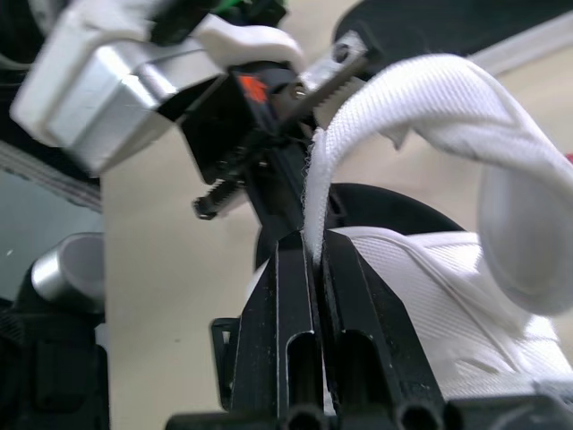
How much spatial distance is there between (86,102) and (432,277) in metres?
0.102

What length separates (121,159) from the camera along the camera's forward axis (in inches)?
4.12

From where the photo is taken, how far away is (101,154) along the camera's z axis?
0.093 meters

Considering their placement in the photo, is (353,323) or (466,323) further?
(466,323)

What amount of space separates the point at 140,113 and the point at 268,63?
65mm

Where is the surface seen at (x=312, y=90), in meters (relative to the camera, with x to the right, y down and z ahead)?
(0.009, -0.043, 0.120)

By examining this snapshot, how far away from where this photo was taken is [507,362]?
0.094 m

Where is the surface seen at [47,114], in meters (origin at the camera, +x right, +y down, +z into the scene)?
(-0.061, -0.026, 0.088)

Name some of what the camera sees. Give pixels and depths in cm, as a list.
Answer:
- white strap [421,99]: 6.3 cm

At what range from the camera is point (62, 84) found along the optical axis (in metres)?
0.084

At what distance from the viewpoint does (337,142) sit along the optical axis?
0.246 feet

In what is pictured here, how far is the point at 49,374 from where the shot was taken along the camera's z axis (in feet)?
0.894

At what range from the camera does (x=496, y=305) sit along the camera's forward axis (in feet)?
0.320

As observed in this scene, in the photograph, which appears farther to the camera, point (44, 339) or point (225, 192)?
point (44, 339)

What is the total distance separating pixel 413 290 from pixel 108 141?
0.091m

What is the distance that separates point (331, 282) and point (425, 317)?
0.041 metres

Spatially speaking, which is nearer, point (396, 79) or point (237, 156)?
point (396, 79)

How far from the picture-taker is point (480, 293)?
0.322 ft
